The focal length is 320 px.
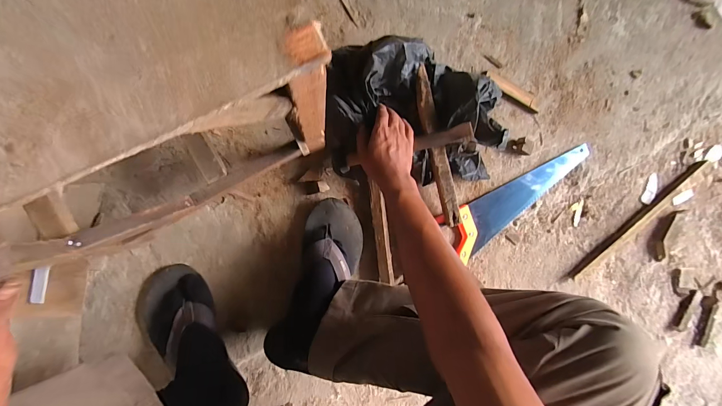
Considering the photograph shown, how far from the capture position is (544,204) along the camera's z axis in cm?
69.3

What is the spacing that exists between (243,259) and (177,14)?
1.556 feet

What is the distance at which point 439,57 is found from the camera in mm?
640

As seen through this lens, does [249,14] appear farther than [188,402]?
No

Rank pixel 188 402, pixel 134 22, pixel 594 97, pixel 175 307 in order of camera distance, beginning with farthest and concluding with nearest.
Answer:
pixel 594 97 → pixel 175 307 → pixel 188 402 → pixel 134 22

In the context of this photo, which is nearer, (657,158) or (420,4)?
(420,4)

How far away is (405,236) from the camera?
1.424 feet

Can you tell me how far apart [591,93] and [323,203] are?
0.629m

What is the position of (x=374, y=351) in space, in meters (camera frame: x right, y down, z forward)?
(0.018, 0.206, 0.440)

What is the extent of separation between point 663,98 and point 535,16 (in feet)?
1.158

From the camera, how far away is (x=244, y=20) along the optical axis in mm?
173

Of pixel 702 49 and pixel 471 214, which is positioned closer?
pixel 471 214

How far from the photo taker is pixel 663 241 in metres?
0.746

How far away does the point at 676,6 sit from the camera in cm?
72.1

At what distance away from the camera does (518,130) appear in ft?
2.184

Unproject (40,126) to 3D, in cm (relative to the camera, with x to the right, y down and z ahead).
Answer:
(-16.0, -3.8, 15.9)

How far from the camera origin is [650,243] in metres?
0.742

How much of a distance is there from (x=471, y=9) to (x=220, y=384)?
2.746 ft

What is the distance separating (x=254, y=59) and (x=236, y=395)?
20.95 inches

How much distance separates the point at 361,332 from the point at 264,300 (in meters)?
0.217

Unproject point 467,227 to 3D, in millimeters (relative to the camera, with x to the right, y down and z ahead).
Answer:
(211, 49, 632)

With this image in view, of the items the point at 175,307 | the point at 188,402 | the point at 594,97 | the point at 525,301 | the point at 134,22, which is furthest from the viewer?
the point at 594,97

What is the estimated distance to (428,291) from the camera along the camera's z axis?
1.211 feet
